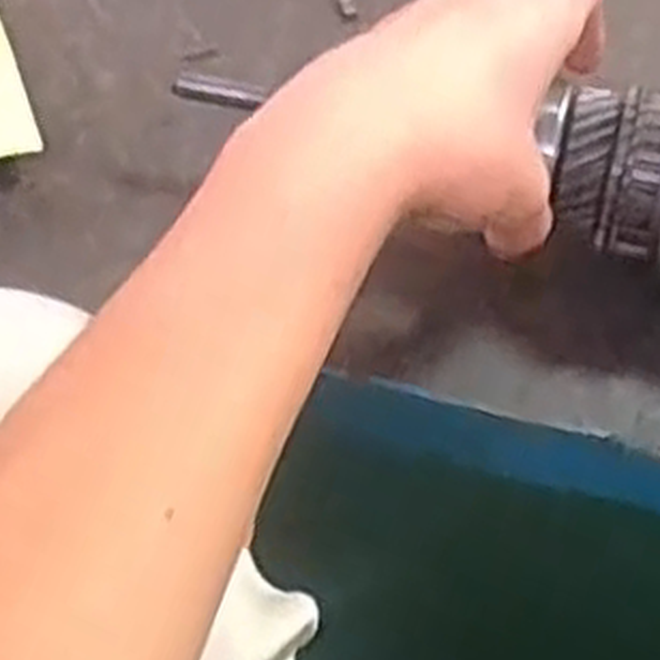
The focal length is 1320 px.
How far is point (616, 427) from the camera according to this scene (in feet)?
1.393

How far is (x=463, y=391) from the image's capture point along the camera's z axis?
43.8cm

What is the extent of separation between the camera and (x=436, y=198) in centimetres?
35.2

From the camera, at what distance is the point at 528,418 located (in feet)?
1.418

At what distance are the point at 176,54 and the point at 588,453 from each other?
0.232 metres

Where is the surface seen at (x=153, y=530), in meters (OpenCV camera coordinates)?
(-0.039, 0.044, 0.288)

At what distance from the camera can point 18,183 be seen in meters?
0.488

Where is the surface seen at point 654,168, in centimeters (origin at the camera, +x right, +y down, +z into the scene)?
(10.2, -5.1, 41.3)

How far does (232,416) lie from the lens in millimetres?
304

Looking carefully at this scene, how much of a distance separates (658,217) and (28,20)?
0.899 ft

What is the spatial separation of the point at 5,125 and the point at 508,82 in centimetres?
21.5

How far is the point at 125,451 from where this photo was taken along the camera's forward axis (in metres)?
0.290

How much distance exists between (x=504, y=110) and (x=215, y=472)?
140mm

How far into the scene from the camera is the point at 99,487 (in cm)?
28.5

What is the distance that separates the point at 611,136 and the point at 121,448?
0.208m

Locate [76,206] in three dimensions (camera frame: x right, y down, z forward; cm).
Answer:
(-9.4, -4.6, 48.7)

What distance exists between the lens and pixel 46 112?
50.4 cm

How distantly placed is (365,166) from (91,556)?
4.69 inches
